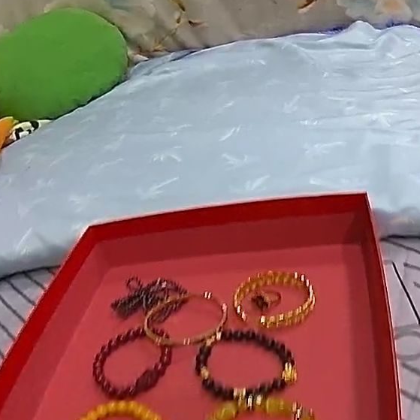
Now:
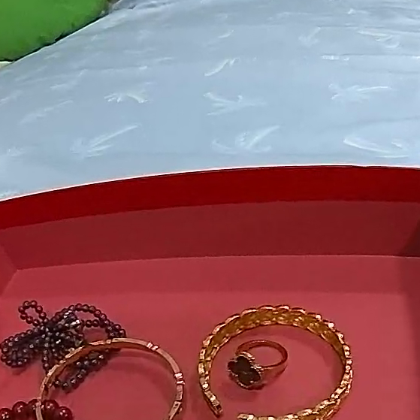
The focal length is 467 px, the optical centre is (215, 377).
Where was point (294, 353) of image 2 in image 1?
[284, 295]
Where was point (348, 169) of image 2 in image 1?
[307, 197]
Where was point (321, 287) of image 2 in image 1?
[297, 263]
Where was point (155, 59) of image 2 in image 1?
[180, 126]
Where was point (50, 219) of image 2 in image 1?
[137, 234]
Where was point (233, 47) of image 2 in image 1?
[236, 116]
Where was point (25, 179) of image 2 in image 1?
[111, 211]
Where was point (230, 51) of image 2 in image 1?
[235, 119]
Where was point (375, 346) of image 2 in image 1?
[327, 288]
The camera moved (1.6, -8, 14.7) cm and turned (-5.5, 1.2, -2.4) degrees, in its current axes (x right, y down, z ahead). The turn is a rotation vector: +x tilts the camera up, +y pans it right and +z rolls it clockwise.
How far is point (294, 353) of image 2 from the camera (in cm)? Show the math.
In image 1: (284, 295)
Lens distortion: small
Corrected for the turn = (284, 295) rotated by (5.5, -1.2, 2.4) degrees = (280, 251)
Shift in y = 251 - 353 = -102 px
Pixels from centre = 251 - 377 = -126 px
Depth = (focal length * move down - pixels from centre * move ahead) / shift = (467 * (-8) - (-126) * 14.7) / (-102) = (-3736 - (-1852.2)) / (-102) = -1883.8 / (-102) = 18.5 cm
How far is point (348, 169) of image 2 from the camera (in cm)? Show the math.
In image 1: (307, 197)
Lens distortion: too large to triangulate
Estimated depth: about 17.0 cm
